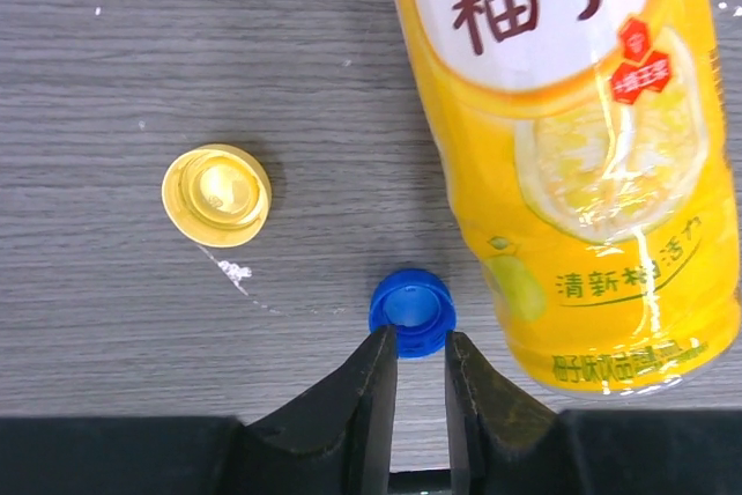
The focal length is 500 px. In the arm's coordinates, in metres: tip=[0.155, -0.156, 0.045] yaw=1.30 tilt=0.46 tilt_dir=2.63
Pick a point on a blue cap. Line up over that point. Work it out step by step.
Blue cap: pixel (410, 297)
Spot straight below the gripper: (407, 299)
Error right in the image ~ 0.002 m
Error up in the image ~ 0.001 m
Image right, in the arm's axes = (cos(yaw), sin(yaw)) = (cos(1.30), sin(1.30)) = (0.267, 0.964)
Image up, in the arm's axes = (-sin(yaw), cos(yaw)) = (-0.964, 0.267)
Move = error right * image right + error up * image up = 0.002 * (0.267, 0.964) + 0.001 * (-0.964, 0.267) = (0.000, 0.002) m
Target = tip + move = (0.155, -0.156) + (0.000, 0.002) = (0.155, -0.154) m
Distance to move = sqrt(0.000**2 + 0.002**2) = 0.002 m
Lined up already (within 0.02 m)? 0.002 < 0.02, so yes
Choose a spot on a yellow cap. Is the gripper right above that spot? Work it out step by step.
Yellow cap: pixel (216, 193)
Spot straight below the gripper: (407, 299)
Error right in the image ~ -0.059 m
Error up in the image ~ 0.038 m
Image right, in the arm's axes = (cos(yaw), sin(yaw)) = (cos(1.30), sin(1.30)) = (0.267, 0.964)
Image up, in the arm's axes = (-sin(yaw), cos(yaw)) = (-0.964, 0.267)
Move = error right * image right + error up * image up = -0.059 * (0.267, 0.964) + 0.038 * (-0.964, 0.267) = (-0.052, -0.047) m
Target = tip + move = (0.155, -0.156) + (-0.052, -0.047) = (0.103, -0.203) m
Distance to move = sqrt((-0.052)**2 + (-0.047)**2) = 0.070 m
Lined up (within 0.02 m)? 0.070 >= 0.02, so no
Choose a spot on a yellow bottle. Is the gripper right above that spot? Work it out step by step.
Yellow bottle: pixel (571, 91)
Spot straight below the gripper: (407, 299)
Error right in the image ~ 0.029 m
Error up in the image ~ 0.071 m
Image right, in the arm's axes = (cos(yaw), sin(yaw)) = (cos(1.30), sin(1.30)) = (0.267, 0.964)
Image up, in the arm's axes = (-sin(yaw), cos(yaw)) = (-0.964, 0.267)
Move = error right * image right + error up * image up = 0.029 * (0.267, 0.964) + 0.071 * (-0.964, 0.267) = (-0.061, 0.047) m
Target = tip + move = (0.155, -0.156) + (-0.061, 0.047) = (0.094, -0.109) m
Distance to move = sqrt((-0.061)**2 + 0.047**2) = 0.077 m
Lined up (within 0.02 m)? 0.077 >= 0.02, so no
